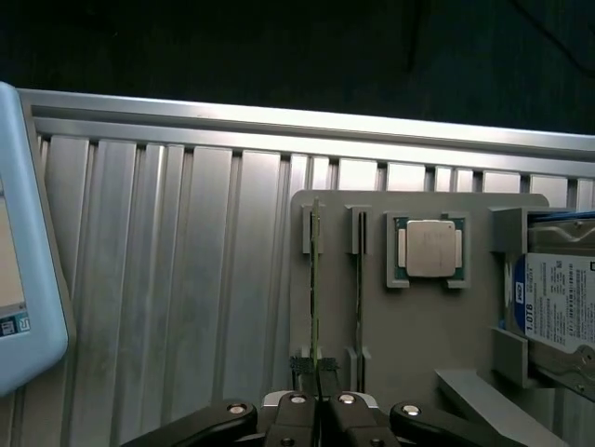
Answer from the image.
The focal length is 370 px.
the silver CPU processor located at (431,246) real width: 4 centimeters
